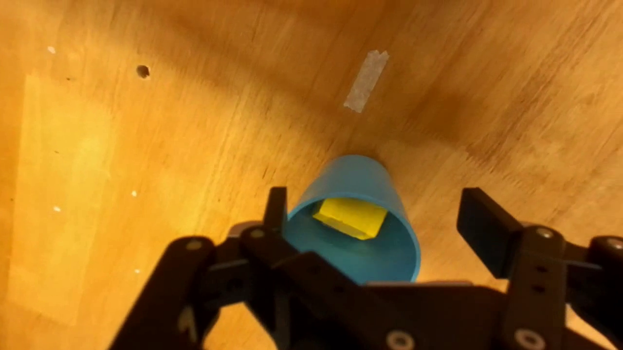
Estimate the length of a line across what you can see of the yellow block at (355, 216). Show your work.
Physical span: about 4.0 cm
Edge pixels: (321, 203), (380, 227)
Span in the image = sqrt((380 - 321)^2 + (227 - 203)^2) = 64 px
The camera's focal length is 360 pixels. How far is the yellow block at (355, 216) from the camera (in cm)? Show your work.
Distance from the camera = focal length * physical span / span in the image = 360 * 4.0 / 64 = 22.5 cm
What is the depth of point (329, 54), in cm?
23.0
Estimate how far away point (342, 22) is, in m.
0.221
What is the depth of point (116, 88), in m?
0.264
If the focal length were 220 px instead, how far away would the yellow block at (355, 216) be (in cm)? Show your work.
Distance from the camera = focal length * physical span / span in the image = 220 * 4.0 / 64 = 13.8 cm
